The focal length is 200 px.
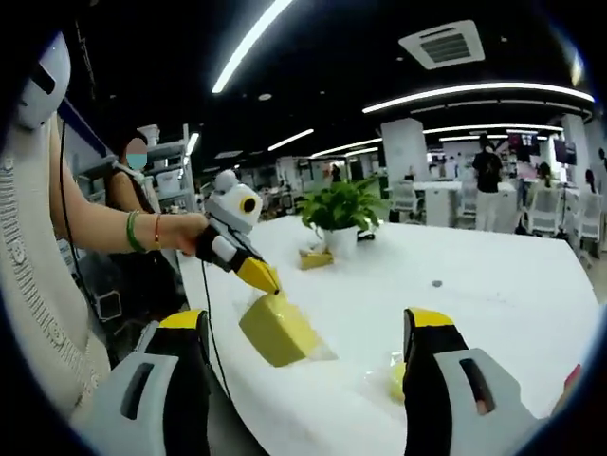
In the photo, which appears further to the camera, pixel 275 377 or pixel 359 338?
pixel 359 338

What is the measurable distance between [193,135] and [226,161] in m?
1.689

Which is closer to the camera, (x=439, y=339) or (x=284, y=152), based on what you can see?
(x=439, y=339)

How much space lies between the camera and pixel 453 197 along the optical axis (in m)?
2.503

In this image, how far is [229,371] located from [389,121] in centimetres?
592.6

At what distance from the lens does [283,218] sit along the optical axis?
205.0 centimetres

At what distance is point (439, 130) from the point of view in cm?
426.3

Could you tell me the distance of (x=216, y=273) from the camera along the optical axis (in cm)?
87.1

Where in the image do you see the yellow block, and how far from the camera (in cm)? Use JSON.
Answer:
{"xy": [278, 331], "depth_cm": 20.1}

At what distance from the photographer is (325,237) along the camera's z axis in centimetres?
83.8

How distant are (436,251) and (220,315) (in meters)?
0.841

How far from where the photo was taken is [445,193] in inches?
97.12

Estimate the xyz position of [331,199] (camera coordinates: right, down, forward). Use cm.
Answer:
(10.2, -9.5, 76.6)

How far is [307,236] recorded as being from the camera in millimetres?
1255

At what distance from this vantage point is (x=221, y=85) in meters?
2.059

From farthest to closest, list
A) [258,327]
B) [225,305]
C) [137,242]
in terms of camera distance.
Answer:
[225,305], [137,242], [258,327]

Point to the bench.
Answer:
(492, 286)

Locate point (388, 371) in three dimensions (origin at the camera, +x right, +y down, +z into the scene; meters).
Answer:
(0.154, 0.272, 0.273)

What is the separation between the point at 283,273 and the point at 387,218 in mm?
3374
